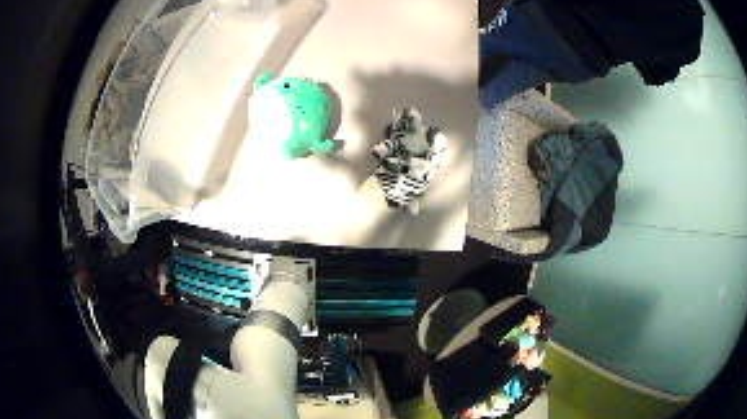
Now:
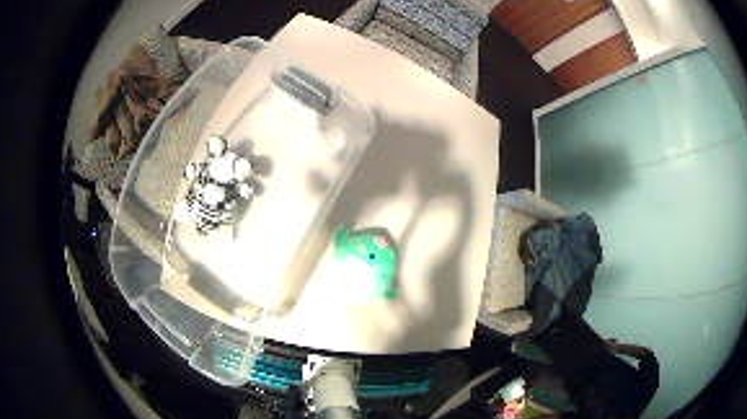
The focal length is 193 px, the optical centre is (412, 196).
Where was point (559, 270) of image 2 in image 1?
[576, 183]
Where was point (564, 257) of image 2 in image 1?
[581, 168]
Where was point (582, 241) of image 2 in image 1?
[600, 150]
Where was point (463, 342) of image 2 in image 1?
[454, 245]
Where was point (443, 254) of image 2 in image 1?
hidden
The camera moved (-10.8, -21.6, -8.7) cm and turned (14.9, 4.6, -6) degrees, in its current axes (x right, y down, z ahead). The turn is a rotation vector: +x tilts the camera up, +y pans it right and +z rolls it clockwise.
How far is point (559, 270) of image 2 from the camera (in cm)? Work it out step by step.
In image 1: (576, 183)
Lens distortion: too large to triangulate
Depth by eye ≈ 104.5 cm
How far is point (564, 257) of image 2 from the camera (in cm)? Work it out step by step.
In image 1: (581, 168)
Lens distortion: too large to triangulate
Depth by eye ≈ 107.0 cm
